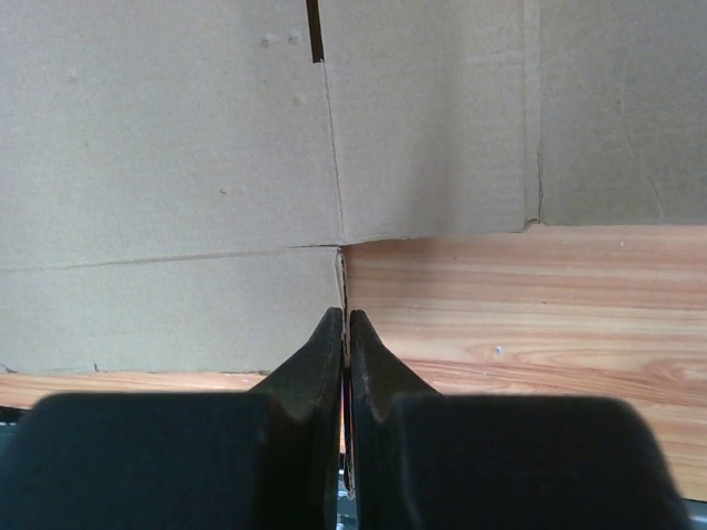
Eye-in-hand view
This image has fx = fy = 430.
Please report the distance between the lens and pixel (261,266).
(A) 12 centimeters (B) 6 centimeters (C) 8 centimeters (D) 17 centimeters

(D) 17 centimeters

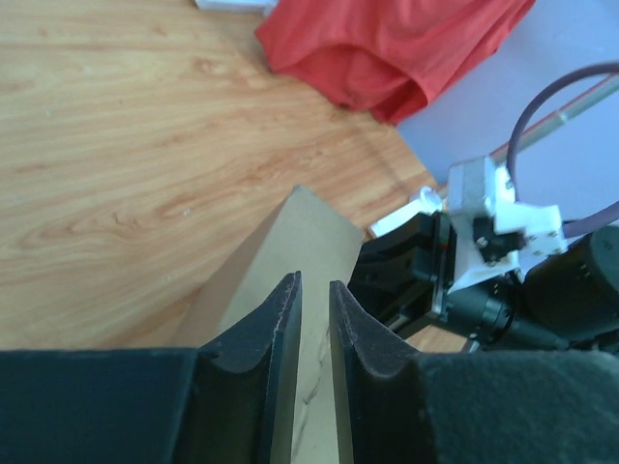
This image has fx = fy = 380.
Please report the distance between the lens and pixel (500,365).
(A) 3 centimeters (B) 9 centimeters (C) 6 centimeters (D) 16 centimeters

(A) 3 centimeters

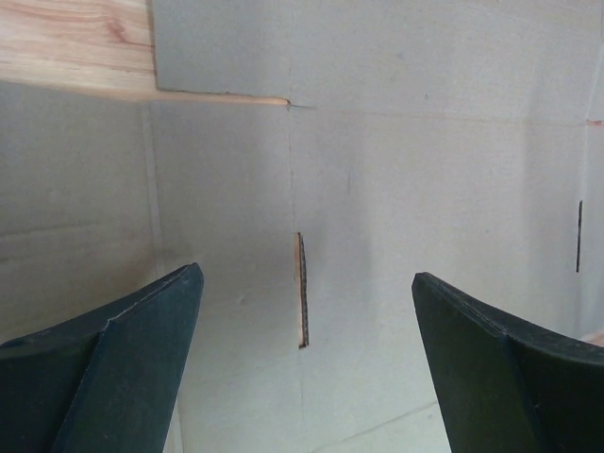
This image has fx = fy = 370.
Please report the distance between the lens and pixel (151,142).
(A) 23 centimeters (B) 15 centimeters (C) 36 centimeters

(B) 15 centimeters

